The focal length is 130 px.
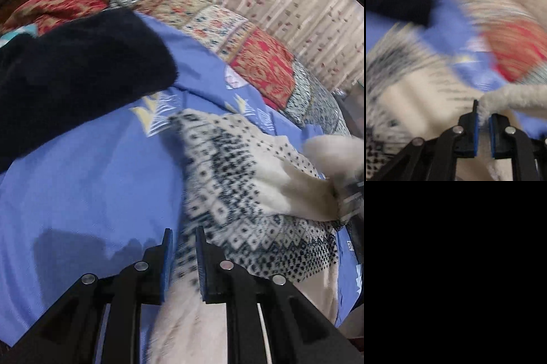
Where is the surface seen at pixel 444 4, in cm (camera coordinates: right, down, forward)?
(-7.3, -38.9, 50.4)

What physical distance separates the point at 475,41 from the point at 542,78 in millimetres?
308

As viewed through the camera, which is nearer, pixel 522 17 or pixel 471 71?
pixel 471 71

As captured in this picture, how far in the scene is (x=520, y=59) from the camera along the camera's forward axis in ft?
1.473

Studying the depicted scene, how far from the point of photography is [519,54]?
45.2 cm

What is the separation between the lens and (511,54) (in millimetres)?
456

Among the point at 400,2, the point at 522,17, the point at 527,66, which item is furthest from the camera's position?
the point at 522,17

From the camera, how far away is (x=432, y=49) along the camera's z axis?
391 millimetres

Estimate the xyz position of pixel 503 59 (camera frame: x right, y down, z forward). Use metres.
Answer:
(0.178, -0.118, 0.461)

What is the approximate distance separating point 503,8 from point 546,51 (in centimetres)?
30.5

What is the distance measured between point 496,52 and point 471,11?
0.226m

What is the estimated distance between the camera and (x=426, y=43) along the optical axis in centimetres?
39.2

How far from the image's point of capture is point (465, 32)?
466 millimetres

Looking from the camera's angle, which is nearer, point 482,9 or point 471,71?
point 471,71

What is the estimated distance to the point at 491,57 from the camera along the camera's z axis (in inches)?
17.64

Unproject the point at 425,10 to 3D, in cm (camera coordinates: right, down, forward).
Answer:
(-12.2, -27.3, 38.9)

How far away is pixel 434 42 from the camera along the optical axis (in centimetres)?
41.5

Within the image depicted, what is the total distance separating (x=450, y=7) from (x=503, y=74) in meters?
0.382

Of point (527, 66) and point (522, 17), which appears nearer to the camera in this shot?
point (527, 66)

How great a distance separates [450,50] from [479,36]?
0.484 feet

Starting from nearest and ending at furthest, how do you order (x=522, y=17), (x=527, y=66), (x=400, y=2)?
(x=400, y=2)
(x=527, y=66)
(x=522, y=17)

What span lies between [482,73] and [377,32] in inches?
14.40

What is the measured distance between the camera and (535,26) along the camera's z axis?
54.0 centimetres
